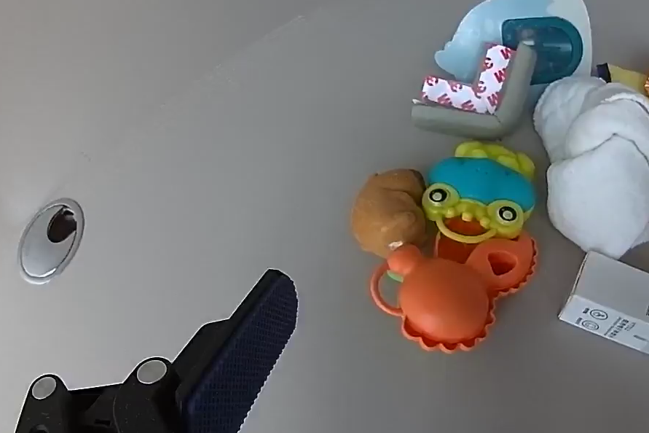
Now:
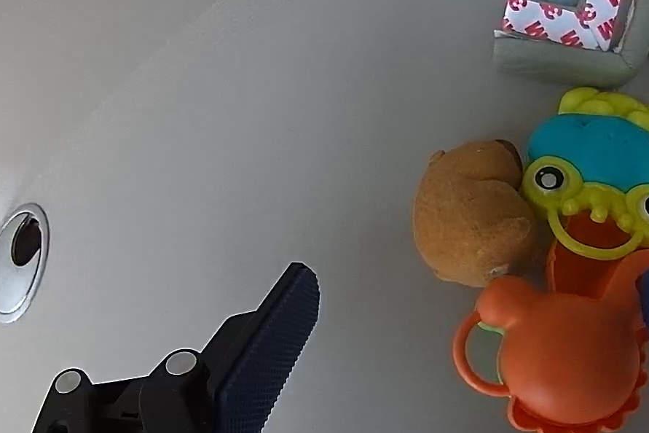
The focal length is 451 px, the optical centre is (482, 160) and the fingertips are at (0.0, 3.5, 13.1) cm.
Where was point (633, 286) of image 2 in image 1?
[486, 259]
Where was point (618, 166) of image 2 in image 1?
[483, 188]
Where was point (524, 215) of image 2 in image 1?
[412, 211]
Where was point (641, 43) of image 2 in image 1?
[512, 108]
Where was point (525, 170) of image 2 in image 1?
[425, 190]
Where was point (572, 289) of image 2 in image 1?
[447, 256]
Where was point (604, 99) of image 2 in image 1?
[483, 148]
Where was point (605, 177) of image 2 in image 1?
[474, 195]
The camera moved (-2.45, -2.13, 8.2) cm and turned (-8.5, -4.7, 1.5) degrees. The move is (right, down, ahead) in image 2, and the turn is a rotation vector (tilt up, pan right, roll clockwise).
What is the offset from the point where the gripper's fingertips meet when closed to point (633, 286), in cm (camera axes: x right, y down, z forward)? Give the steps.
Same point in image 1: (486, 259)
Lens distortion: too large to triangulate
Estimated depth: about 11.5 cm
Right of the camera: about 4.1 cm
Down from the camera: about 3.4 cm
From the fingertips = (right, down, depth) - fingertips = (4.1, 3.4, 11.5) - (0.0, 3.5, 13.1) = (4.1, -0.1, -1.6) cm
Between the fingers? maybe
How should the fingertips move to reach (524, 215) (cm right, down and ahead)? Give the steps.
Same point in image 1: (412, 211)
Lens distortion: small
Without the rotation = (412, 211) rotated by (8.5, 4.7, -1.5) degrees = (450, 145)
Disparity in x = 450 - 524 = -74 px
Pixels from centre = 450 - 482 = -32 px
Depth = (focal length * move right - pixels from centre * move ahead) / disparity = (451 * (-2.45) - (-32) * 8.2) / (-74) = (-1104.95 - (-262.4)) / (-74) = -842.55 / (-74) = 11.4 cm
Right of the camera = (x - centre x) * depth / focal length = (524 - 482) * 11.4 / 451 = 1.1 cm
Down from the camera = (y - centre y) * depth / focal length = (215 - 160) * 11.4 / 451 = 1.4 cm
From the fingertips = (right, down, depth) - fingertips = (1.1, 1.4, 11.4) - (0.0, 3.5, 13.1) = (1.1, -2.1, -1.7) cm
Between the fingers? no
